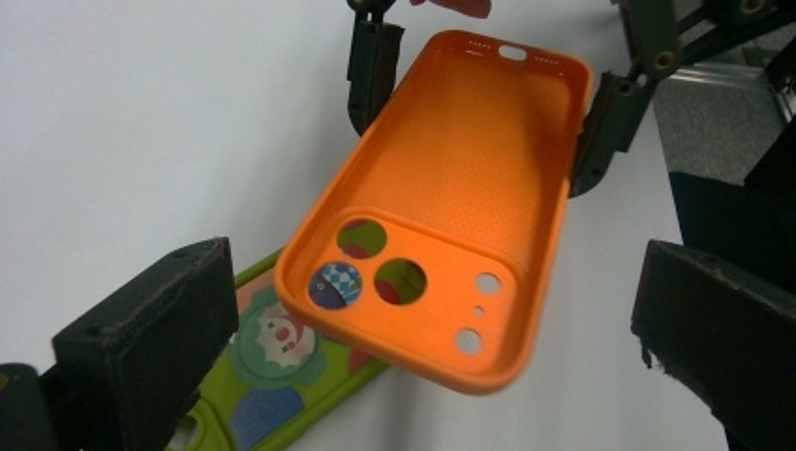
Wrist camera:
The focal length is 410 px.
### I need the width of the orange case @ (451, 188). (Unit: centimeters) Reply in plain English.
Probably around 7.7 cm.

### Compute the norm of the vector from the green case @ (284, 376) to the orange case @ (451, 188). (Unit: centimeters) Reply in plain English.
I'd say 10.4 cm.

